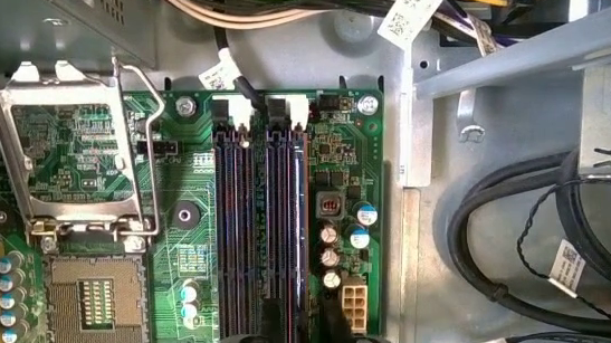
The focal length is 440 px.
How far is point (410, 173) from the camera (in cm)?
18.4
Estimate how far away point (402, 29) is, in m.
0.150
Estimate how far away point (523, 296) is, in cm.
20.0
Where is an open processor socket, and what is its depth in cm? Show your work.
Location: (91, 302)
Edges: (49, 305), (147, 303)
Size in pixels = sqrt((147 - 49)**2 + (305 - 303)**2) = 98 px
Physical size ~ 4.0 cm
Depth = focal length * physical size / size in pixels = 440 * 4.0 / 98 = 18.0 cm
